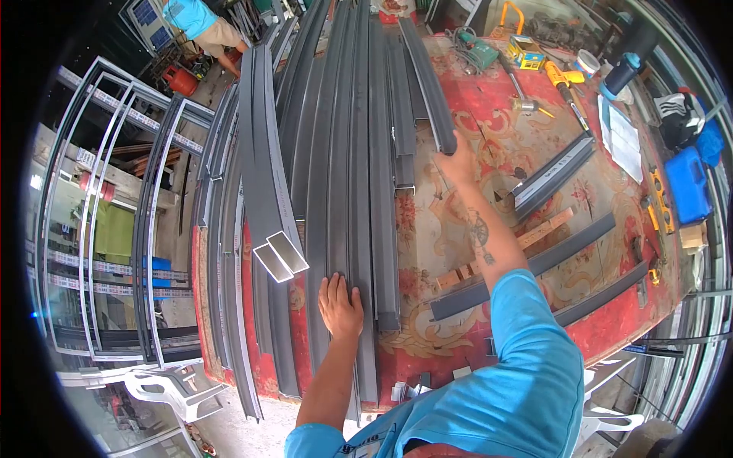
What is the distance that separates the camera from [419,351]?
0.488 m

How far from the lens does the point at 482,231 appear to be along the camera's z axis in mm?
402

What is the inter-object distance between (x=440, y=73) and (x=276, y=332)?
88.6 cm

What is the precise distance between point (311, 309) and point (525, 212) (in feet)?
1.866

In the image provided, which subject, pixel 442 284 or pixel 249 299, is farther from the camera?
pixel 249 299

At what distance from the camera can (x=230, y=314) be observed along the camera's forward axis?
0.515m

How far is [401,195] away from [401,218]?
0.185ft

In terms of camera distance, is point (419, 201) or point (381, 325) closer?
point (381, 325)

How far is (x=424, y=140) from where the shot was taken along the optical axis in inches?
23.39

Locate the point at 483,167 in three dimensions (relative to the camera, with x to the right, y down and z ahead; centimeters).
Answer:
(24.7, -14.9, 56.2)

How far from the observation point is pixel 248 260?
580mm

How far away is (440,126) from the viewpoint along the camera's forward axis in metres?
0.546

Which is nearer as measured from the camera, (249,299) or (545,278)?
(545,278)

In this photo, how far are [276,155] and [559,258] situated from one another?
0.758 metres

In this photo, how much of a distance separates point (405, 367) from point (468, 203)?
398mm

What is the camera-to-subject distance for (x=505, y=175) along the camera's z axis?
1.806 ft

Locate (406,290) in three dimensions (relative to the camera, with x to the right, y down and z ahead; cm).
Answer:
(4.1, 15.0, 52.4)

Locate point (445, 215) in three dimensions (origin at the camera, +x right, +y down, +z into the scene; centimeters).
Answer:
(13.6, -2.3, 55.0)

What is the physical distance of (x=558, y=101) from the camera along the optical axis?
0.570m

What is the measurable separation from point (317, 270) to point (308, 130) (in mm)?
385

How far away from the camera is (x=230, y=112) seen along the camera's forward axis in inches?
25.34
